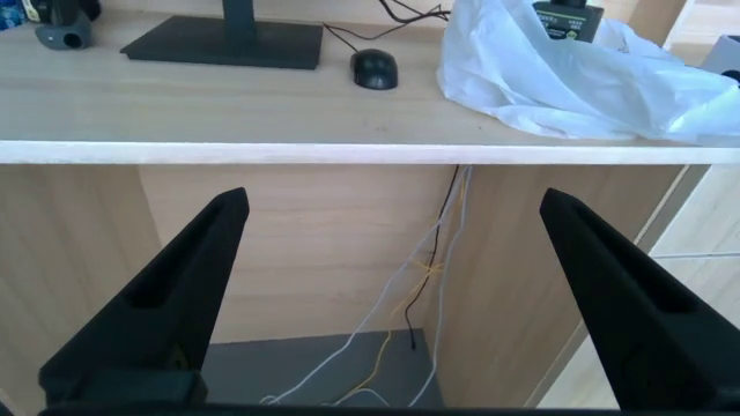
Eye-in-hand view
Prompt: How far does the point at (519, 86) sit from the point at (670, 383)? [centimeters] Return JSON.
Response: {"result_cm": 33.7}

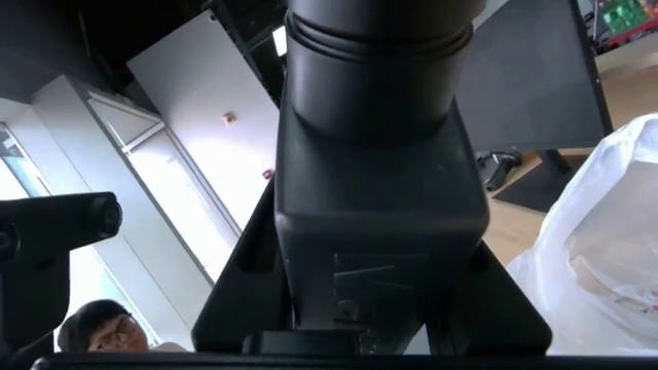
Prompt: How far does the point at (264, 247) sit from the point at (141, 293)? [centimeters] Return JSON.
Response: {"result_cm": 279.5}

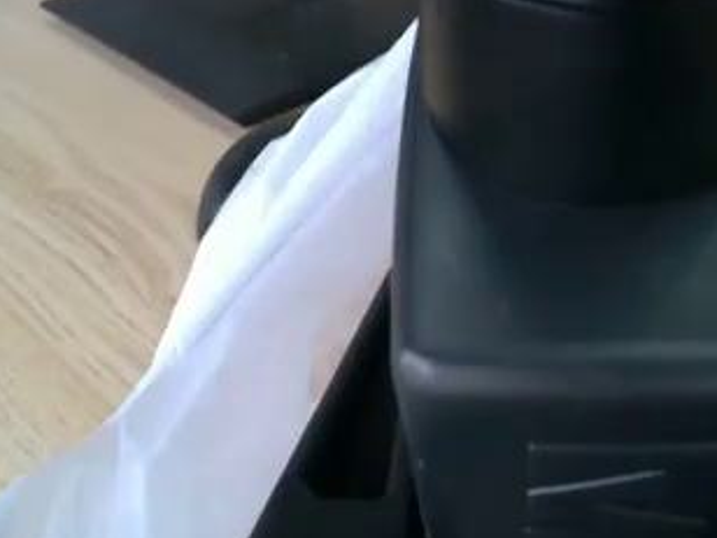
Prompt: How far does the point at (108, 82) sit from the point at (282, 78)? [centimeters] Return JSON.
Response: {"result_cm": 9.9}

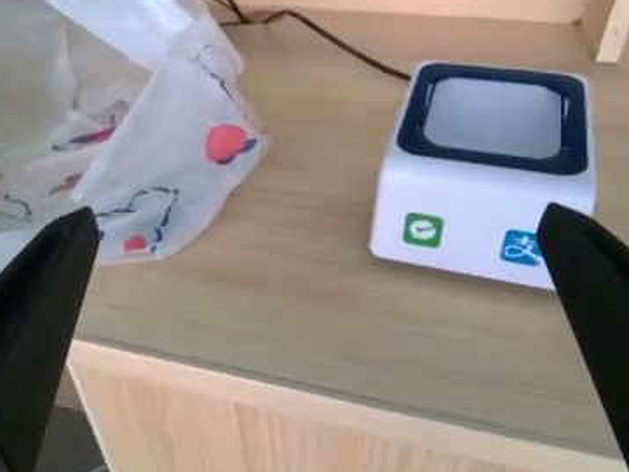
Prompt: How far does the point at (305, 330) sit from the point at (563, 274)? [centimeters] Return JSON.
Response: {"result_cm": 16.7}

